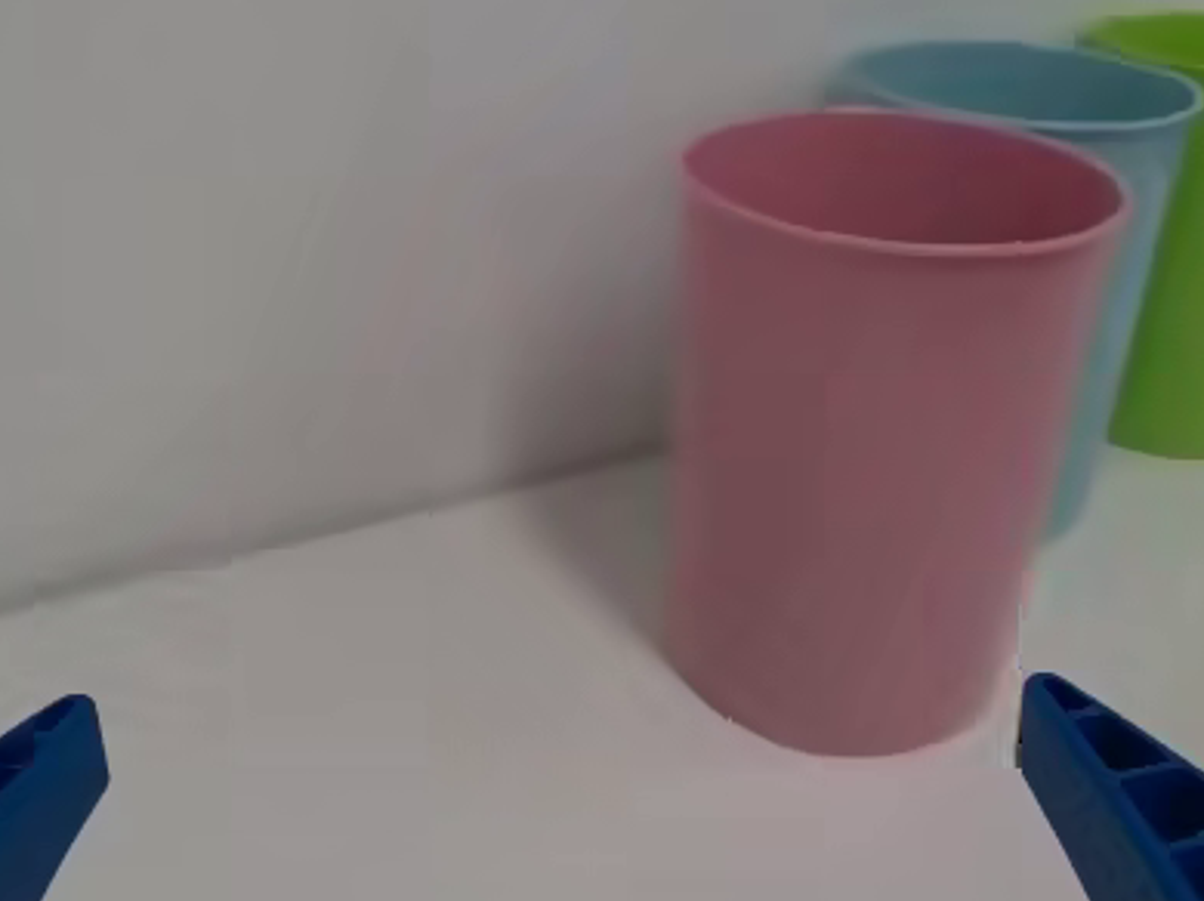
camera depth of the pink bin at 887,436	42 centimetres
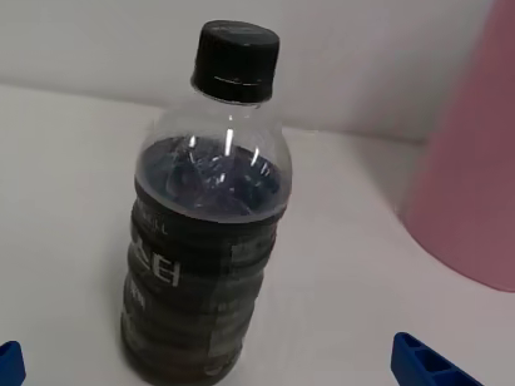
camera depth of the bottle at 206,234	20 centimetres
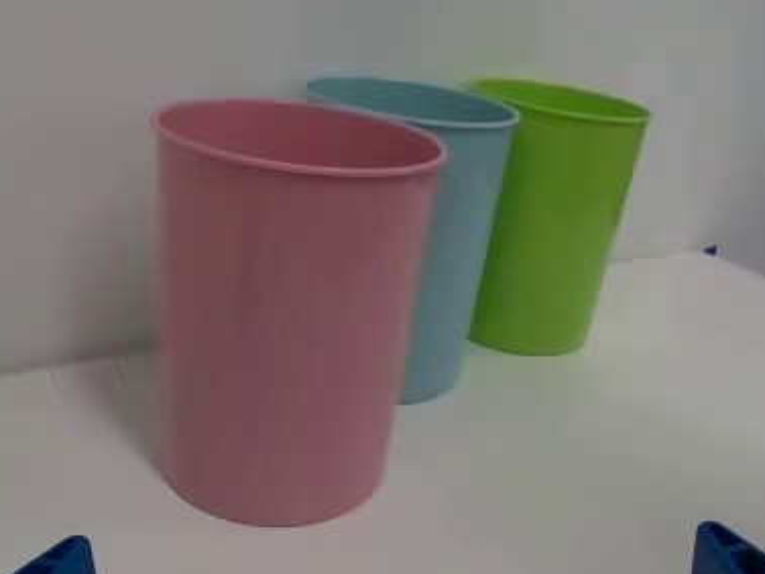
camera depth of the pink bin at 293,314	42 centimetres
